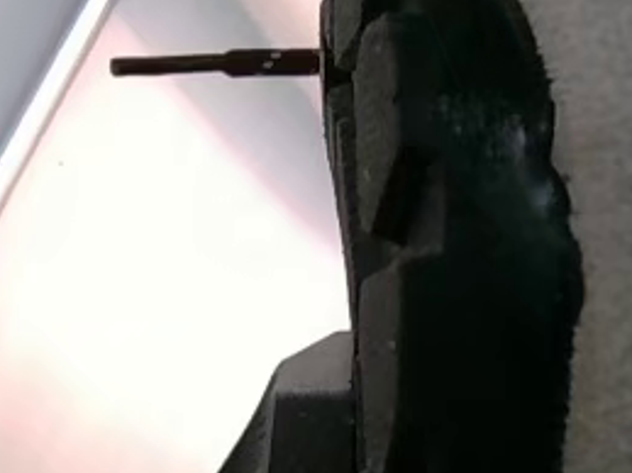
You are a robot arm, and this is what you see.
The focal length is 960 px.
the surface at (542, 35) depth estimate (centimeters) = 6
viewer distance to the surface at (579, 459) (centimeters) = 6
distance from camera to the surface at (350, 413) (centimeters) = 7
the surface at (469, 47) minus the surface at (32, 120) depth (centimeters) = -110
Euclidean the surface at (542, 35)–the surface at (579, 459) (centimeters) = 3
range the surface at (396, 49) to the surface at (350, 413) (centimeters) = 3
